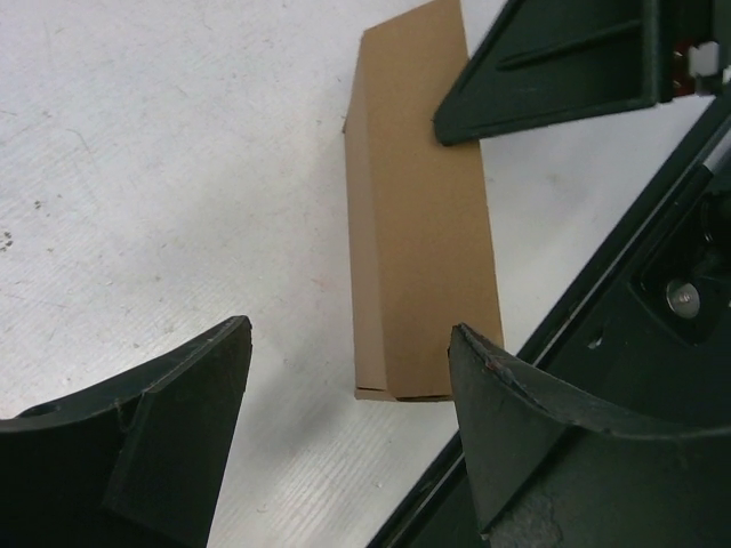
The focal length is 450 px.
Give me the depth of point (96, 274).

Somewhere near 25.4 centimetres.

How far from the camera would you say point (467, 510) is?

The depth is 26.9 centimetres.

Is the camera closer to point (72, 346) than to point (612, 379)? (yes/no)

Yes.

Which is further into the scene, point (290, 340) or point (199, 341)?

Farther: point (290, 340)

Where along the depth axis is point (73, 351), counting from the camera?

Roughly 24.3 centimetres.

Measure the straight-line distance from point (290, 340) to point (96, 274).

~11.7 centimetres

